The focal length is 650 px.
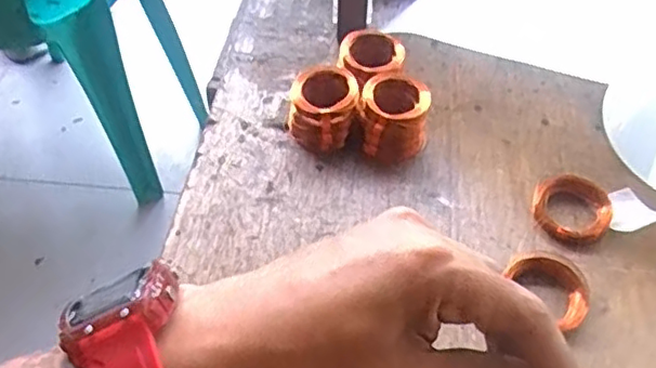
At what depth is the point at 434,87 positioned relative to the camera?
1.777ft

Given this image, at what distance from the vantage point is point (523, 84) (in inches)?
21.39

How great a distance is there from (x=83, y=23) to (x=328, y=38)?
0.603 m

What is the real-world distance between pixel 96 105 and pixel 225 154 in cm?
77.2

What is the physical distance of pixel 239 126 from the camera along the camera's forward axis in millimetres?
507

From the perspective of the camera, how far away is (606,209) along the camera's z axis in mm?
440

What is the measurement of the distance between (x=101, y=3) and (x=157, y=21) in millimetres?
211

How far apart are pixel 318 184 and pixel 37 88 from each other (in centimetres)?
126.5

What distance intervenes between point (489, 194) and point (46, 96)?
1.291 metres

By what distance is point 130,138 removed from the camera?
4.079 feet

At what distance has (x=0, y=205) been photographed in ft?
4.330

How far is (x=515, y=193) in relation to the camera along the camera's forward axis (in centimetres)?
46.6

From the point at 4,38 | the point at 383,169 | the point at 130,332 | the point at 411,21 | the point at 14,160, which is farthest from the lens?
the point at 14,160

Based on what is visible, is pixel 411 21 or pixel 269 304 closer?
pixel 269 304

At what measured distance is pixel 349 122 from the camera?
1.578 ft

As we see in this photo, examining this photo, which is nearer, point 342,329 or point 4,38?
point 342,329

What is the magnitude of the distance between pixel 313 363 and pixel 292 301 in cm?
2.3

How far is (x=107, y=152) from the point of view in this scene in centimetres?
141.3

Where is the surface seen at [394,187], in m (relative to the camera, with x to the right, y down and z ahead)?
(0.048, 0.003, 0.468)

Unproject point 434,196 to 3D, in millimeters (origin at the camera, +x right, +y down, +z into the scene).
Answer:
(76, 9, 463)

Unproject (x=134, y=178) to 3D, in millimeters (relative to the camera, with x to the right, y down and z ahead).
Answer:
(-386, -12, 1302)

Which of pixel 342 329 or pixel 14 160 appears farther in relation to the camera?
pixel 14 160

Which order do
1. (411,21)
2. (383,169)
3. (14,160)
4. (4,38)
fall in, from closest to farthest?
(383,169), (411,21), (4,38), (14,160)
